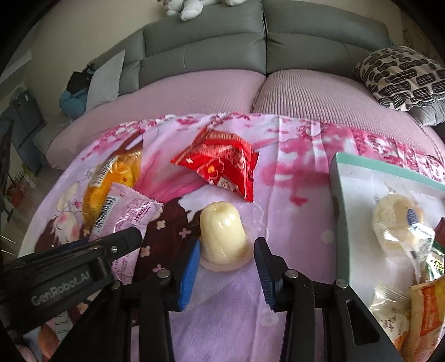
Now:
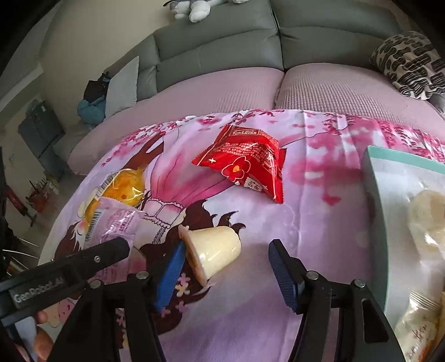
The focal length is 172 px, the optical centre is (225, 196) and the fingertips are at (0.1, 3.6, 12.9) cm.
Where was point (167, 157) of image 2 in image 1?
[146, 155]
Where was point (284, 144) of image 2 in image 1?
[257, 148]
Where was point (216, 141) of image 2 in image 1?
[194, 142]
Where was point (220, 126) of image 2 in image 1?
[198, 126]
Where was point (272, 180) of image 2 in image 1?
[244, 180]
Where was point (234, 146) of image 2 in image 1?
[210, 148]
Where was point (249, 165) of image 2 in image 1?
[223, 167]
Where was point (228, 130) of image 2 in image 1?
[205, 132]
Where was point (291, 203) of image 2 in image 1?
[261, 202]
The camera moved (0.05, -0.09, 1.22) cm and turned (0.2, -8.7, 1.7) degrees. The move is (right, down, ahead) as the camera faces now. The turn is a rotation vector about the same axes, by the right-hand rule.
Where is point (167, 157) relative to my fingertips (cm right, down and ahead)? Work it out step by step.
In image 1: (146, 155)
Lens distortion: small
Corrected for the turn = (146, 155) rotated by (-0.2, 8.7, -1.7) degrees = (175, 160)
Disparity in x = 175 - 167 = 8 px, too small to triangulate
Depth ≈ 22.7 cm
Right of the camera ≈ -8.1 cm
Down from the camera ≈ -5.5 cm
Offset = (right, down, depth) - fingertips = (-8.1, -5.5, 22.7) - (0.1, 3.6, 12.9) = (-8.2, -9.1, 9.8) cm
Would closing now pinch that exact spot? no
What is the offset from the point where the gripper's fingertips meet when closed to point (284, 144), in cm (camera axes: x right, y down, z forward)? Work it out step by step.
In image 1: (257, 148)
Lens distortion: small
Corrected for the turn = (257, 148) rotated by (-0.2, 8.7, -1.7) degrees = (283, 145)
Disparity in x = 283 - 284 = -1 px, too small to triangulate
Depth ≈ 18.3 cm
Right of the camera ≈ 6.8 cm
Down from the camera ≈ -6.0 cm
Offset = (right, down, depth) - fingertips = (6.8, -6.0, 18.3) - (0.1, 3.6, 12.9) = (6.7, -9.6, 5.4) cm
Would closing now pinch that exact spot? no
